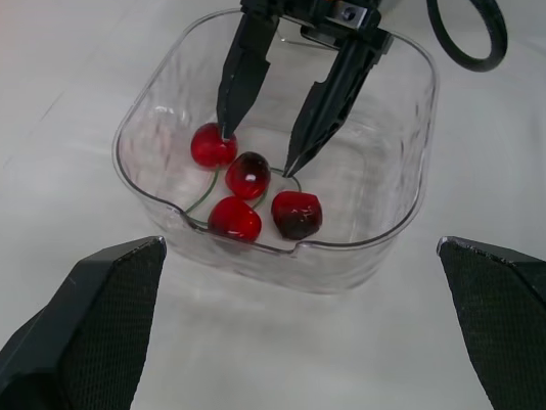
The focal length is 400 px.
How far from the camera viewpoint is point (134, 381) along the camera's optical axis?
0.077 meters

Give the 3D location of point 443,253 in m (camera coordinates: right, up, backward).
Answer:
(0.043, -0.012, -0.102)

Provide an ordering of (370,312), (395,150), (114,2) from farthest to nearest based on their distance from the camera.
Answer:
(114,2), (395,150), (370,312)

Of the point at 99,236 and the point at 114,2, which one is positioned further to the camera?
the point at 114,2

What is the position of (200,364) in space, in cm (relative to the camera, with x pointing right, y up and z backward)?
(-3.8, -8.4, -20.8)

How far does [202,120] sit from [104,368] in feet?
0.782

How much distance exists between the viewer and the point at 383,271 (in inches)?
9.41

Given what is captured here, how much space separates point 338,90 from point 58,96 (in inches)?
9.48

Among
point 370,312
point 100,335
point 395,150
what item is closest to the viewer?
point 100,335

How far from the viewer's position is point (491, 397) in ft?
0.259

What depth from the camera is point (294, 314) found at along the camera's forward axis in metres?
0.225

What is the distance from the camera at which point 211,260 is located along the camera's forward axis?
23.8 cm

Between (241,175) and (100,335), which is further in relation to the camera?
(241,175)

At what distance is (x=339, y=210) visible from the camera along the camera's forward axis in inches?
10.40

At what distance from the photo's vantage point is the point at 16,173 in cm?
27.7

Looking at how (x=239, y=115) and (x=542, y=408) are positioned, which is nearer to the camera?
(x=542, y=408)

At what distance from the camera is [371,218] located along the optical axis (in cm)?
26.0

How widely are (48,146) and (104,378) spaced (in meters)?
0.272

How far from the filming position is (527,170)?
0.924 feet

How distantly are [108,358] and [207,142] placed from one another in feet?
0.678

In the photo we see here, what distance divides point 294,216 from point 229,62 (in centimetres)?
9.2

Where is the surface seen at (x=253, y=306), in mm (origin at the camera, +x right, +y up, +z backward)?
(-11, -58, -227)
